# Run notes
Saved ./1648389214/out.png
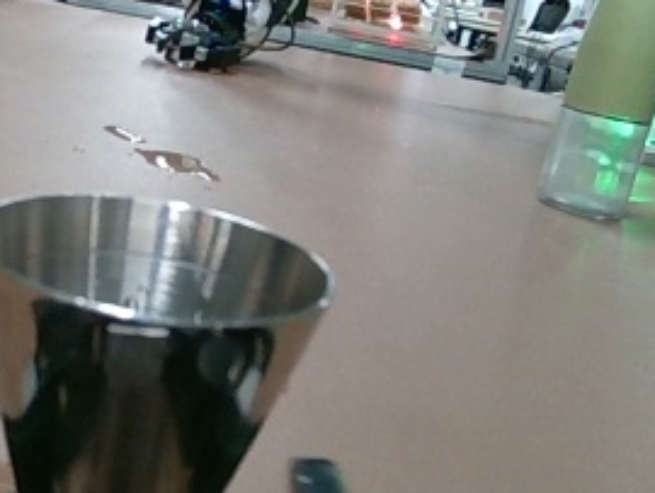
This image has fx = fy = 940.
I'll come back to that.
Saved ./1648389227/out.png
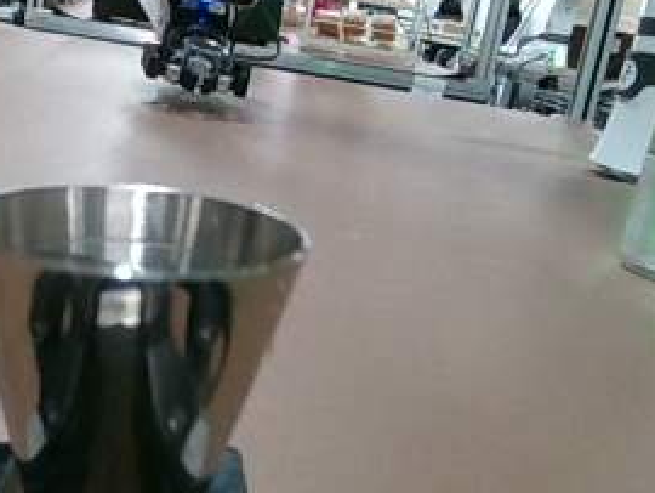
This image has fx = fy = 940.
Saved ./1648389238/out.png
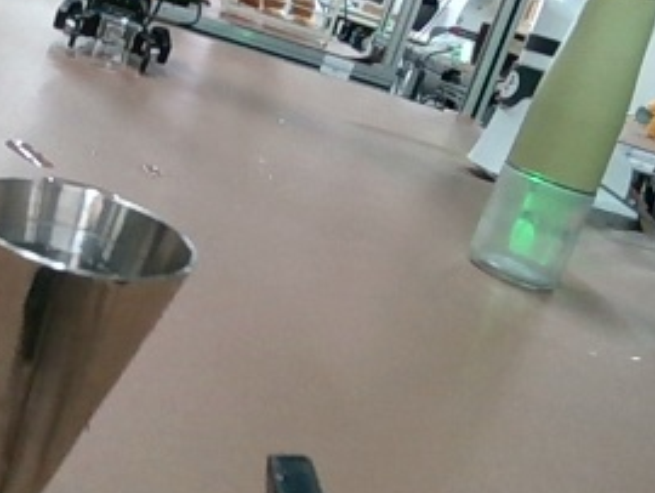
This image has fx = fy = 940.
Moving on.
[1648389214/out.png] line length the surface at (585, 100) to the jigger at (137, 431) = 759 mm
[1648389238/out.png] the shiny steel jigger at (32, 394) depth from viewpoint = 170 mm
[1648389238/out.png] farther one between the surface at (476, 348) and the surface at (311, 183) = the surface at (311, 183)
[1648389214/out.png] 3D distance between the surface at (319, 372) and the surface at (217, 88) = 757 mm
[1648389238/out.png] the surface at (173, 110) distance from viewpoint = 981 mm
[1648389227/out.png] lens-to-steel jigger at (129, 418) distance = 108 mm
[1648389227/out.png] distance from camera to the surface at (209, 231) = 139 mm
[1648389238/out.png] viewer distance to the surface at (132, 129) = 823 mm
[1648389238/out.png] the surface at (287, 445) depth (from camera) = 385 mm
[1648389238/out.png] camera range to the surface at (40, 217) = 194 mm
